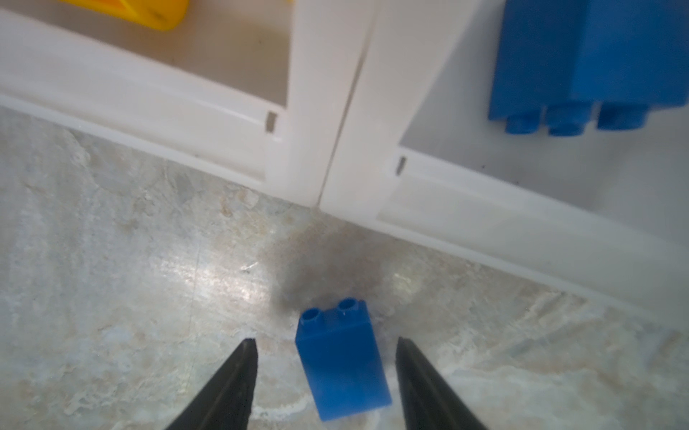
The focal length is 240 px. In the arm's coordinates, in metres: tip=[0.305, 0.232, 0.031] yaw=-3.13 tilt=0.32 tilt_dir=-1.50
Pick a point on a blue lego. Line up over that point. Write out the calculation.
Blue lego: at (336, 341)
Where the gripper would land: (324, 348)
Error right in the picture ≈ 0.004 m
Error up in the picture ≈ 0.003 m
Picture right, in the arm's axes = (cos(yaw), sin(yaw)) = (cos(-3.13), sin(-3.13)) = (-1.000, -0.012)
Picture up, in the arm's axes = (-sin(yaw), cos(yaw)) = (0.012, -1.000)
Move = error right × picture right + error up × picture up = 0.004 × (-1.000, -0.012) + 0.003 × (0.012, -1.000) = (-0.004, -0.003) m
Target = tip + move = (0.305, 0.232) + (-0.004, -0.003) = (0.301, 0.229) m
Distance to move = √((-0.004)² + (-0.003)²) = 0.005 m
Lined up to begin with (within 0.02 m)? 0.005 < 0.02, so yes
